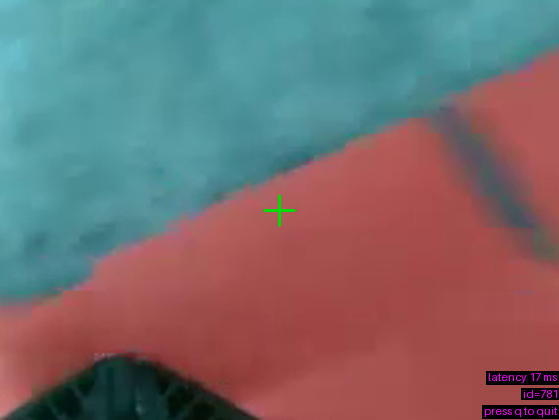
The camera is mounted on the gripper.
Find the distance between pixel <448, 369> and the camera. Approximately 12.6 cm.
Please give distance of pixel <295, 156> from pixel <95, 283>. ~3.6 cm
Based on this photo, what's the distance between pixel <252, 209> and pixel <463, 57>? ~3.9 cm
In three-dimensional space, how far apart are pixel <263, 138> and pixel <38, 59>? roughly 3.6 cm
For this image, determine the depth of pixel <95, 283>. It's about 12.6 cm away.
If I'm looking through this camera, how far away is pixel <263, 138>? Looks like 13.5 cm.
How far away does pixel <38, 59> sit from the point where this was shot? It's roughly 13.2 cm from the lens.
